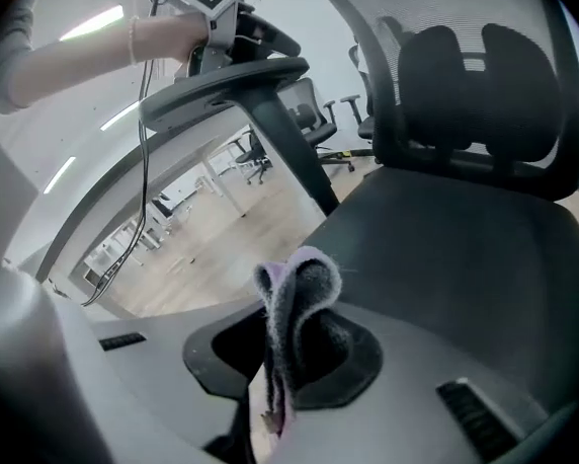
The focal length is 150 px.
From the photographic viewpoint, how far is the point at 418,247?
0.559 feet

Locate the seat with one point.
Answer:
[451, 257]

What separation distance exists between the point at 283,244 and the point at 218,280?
0.548 meters

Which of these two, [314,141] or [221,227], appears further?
[221,227]

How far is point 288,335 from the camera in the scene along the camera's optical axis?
82 mm

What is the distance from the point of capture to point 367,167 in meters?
1.305

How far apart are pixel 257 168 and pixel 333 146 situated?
153.5cm

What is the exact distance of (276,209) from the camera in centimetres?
140.7

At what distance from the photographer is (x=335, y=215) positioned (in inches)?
10.43

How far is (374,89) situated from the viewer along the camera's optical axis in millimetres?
217

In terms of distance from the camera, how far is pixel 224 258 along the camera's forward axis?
1.184 meters

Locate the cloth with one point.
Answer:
(295, 308)

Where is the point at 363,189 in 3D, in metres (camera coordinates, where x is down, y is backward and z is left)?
(-0.086, -0.288, -0.155)

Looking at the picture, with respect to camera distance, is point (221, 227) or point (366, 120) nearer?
point (366, 120)

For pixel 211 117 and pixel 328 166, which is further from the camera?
pixel 328 166

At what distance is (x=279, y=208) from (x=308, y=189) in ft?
3.745

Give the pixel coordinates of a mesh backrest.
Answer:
(472, 75)

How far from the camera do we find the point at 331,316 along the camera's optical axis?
0.074 meters

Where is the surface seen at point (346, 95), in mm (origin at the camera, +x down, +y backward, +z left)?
(-1296, -1073, -555)

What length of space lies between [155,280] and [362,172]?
101.12 inches
